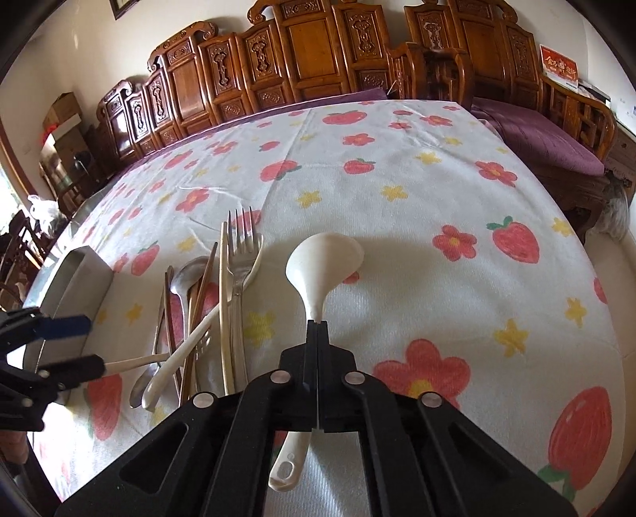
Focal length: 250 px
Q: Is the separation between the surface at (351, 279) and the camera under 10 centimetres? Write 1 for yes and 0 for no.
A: 0
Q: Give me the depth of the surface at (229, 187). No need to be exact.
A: 29 centimetres
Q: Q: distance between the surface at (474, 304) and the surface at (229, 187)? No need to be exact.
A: 29 centimetres
